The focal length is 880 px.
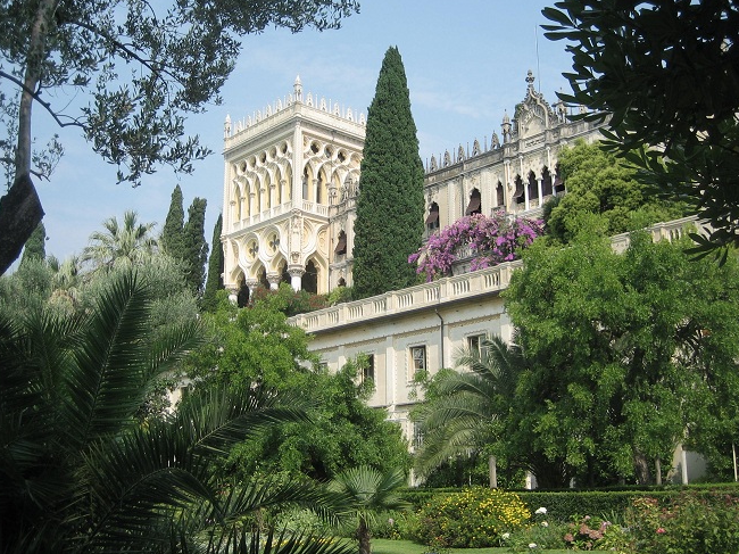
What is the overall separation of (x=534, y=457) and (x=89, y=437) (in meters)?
15.6

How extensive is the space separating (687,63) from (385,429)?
15.7 meters

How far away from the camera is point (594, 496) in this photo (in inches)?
714

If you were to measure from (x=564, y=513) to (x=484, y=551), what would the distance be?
87.2 inches

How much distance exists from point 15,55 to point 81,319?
255 cm

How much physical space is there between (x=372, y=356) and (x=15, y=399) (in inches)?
999

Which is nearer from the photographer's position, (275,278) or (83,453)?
(83,453)

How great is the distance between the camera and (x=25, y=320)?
744 cm

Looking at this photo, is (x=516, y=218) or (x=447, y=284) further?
(x=516, y=218)

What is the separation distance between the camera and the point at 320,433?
1773 centimetres

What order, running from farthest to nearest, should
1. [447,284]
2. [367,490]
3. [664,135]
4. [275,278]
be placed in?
1. [275,278]
2. [447,284]
3. [367,490]
4. [664,135]

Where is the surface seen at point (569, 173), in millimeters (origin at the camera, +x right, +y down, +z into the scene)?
(7653, -3968, 33800)

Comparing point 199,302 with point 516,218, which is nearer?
point 516,218

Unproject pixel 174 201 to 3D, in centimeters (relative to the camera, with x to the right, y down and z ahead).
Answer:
(-1276, -491, 5733)

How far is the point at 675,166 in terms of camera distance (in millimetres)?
5300

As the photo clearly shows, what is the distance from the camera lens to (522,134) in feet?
146

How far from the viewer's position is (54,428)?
628 centimetres

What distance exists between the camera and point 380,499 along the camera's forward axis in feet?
42.0

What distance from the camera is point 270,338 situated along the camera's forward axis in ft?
73.4

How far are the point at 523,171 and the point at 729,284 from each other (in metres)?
25.8

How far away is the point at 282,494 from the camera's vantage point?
682cm

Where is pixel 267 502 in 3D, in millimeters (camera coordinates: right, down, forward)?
(-782, 1730, 6713)

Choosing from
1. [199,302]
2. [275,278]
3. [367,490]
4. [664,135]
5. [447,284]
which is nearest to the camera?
[664,135]
